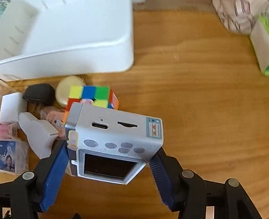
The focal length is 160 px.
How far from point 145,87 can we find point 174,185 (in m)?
0.18

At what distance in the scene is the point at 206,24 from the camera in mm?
250

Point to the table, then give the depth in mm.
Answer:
[213,111], 217 mm

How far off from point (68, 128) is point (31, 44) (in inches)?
13.86

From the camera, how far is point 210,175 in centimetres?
19.6

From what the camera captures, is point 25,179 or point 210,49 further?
point 210,49

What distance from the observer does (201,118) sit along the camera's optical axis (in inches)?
8.56

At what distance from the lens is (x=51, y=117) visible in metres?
0.22

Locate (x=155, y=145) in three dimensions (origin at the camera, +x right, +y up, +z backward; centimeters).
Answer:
(1.3, -2.1, -9.5)

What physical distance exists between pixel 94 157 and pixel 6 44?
0.34 metres

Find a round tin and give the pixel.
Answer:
(66,90)

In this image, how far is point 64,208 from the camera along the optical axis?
21.5cm

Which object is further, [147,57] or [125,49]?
[147,57]

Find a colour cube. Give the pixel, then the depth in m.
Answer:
(93, 95), 0.190 m

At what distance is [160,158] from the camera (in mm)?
97

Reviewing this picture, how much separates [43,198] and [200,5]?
36.4 centimetres

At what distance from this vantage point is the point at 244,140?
0.646 feet

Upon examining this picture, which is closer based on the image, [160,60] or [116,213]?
[116,213]

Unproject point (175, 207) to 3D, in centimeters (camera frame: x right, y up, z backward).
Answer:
(2.2, -4.7, -6.8)

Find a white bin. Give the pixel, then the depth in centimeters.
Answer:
[66,39], 29.6 centimeters

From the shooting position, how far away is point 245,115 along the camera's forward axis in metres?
0.20
